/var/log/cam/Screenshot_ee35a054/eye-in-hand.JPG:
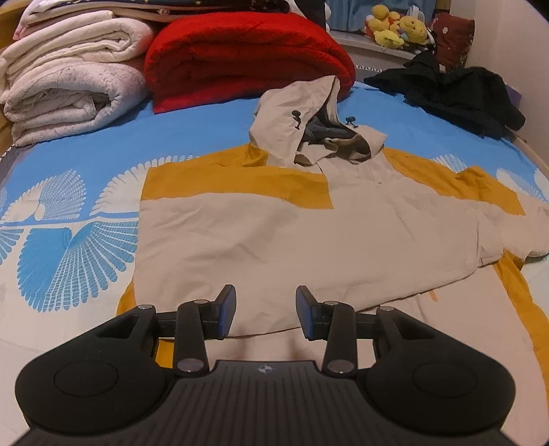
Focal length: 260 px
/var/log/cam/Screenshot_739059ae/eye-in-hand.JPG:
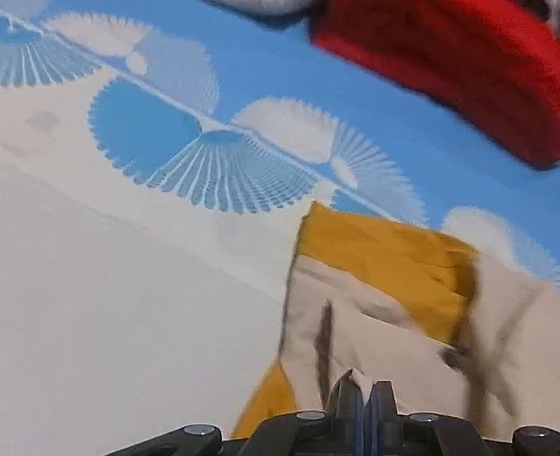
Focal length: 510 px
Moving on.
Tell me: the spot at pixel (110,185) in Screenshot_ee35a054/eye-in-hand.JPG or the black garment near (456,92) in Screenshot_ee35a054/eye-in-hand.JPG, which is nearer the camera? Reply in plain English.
I'd say the spot at pixel (110,185) in Screenshot_ee35a054/eye-in-hand.JPG.
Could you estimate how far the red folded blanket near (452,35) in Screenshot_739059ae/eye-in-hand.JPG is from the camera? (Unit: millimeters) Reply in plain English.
820 millimetres or so.
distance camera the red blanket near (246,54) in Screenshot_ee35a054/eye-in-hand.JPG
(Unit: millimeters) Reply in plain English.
That's 503 millimetres.
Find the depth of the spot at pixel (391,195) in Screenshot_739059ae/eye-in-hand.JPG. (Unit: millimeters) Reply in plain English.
The depth is 640 millimetres.
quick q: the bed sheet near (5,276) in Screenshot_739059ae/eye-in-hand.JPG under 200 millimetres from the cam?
no
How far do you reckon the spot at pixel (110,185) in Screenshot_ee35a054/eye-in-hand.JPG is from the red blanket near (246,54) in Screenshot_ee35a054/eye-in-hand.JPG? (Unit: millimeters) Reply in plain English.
Estimated: 426 millimetres.
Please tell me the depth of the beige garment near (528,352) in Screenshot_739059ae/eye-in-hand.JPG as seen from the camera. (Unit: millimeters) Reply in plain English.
Looks like 392 millimetres.
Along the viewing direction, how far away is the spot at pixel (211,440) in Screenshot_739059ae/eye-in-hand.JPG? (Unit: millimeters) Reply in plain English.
I'd estimate 91 millimetres.
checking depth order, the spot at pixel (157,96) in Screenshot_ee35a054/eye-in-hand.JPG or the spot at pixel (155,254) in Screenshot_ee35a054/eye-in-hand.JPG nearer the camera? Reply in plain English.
The spot at pixel (155,254) in Screenshot_ee35a054/eye-in-hand.JPG, it seems.
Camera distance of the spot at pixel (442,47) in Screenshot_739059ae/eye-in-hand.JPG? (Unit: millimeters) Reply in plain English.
It's roughly 844 millimetres from the lens.
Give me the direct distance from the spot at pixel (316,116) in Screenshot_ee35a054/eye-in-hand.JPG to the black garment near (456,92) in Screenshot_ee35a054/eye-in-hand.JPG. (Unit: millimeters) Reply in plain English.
About 684 millimetres apart.
